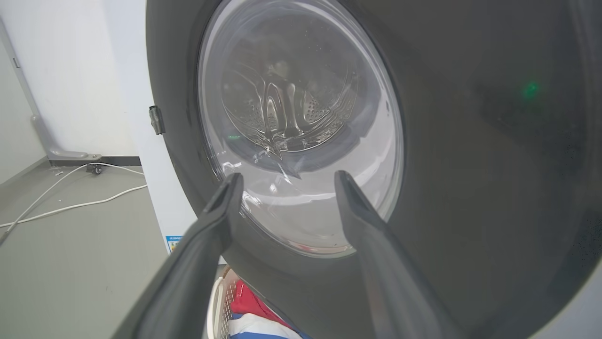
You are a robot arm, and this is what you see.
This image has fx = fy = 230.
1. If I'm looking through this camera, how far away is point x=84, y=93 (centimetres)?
about 88.9 cm
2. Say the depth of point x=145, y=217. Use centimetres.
about 80.1 cm
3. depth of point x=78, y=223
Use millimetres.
about 754 mm
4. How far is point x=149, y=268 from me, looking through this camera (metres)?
about 0.632 m
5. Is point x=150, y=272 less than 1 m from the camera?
yes
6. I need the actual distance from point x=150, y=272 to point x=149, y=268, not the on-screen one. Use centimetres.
about 1.7 cm
